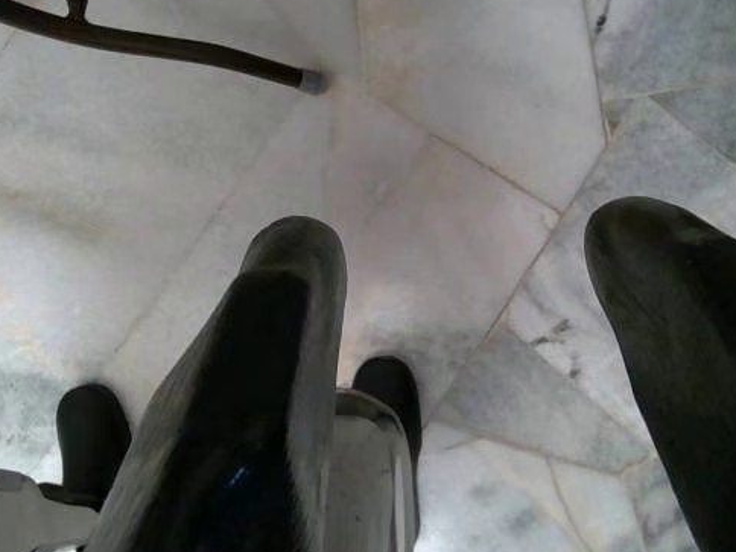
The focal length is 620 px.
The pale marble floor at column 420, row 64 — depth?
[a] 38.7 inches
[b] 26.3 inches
b
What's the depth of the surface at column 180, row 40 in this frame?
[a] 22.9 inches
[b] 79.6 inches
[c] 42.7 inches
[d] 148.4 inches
a
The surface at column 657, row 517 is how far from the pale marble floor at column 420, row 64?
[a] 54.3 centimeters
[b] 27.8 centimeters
a
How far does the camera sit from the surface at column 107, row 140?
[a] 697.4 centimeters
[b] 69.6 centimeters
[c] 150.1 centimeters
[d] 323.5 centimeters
b
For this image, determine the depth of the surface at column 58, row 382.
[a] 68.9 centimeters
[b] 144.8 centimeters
a
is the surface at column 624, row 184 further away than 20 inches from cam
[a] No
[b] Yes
b
